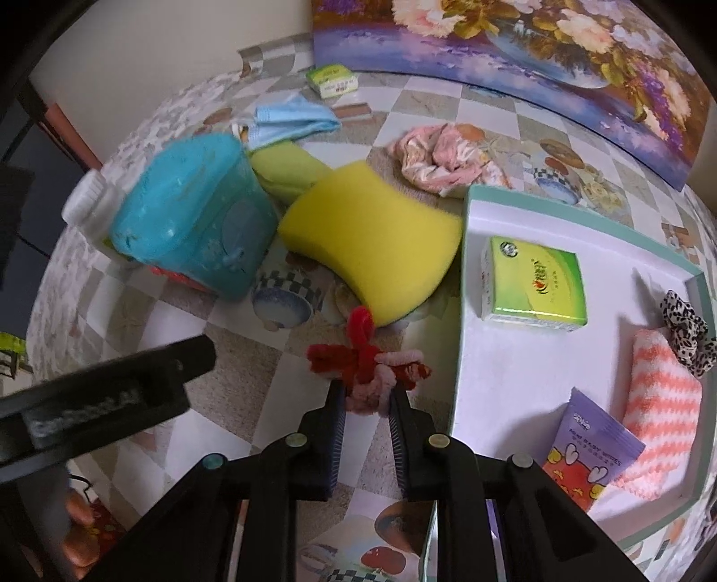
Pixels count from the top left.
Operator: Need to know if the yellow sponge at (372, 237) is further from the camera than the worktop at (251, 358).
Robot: Nope
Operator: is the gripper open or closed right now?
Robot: it's partly open, with a small gap between the two fingers.
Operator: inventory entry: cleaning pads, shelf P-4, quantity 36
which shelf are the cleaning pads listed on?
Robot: shelf P-4
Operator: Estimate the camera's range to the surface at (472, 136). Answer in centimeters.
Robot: 19.9 cm
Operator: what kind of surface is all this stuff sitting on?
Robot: it's on a table with a checkered, patterned cover.
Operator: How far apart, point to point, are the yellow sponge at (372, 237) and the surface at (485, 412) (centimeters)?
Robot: 11.2 cm
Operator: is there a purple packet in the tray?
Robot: yes, a purple packet is lying in the tray.
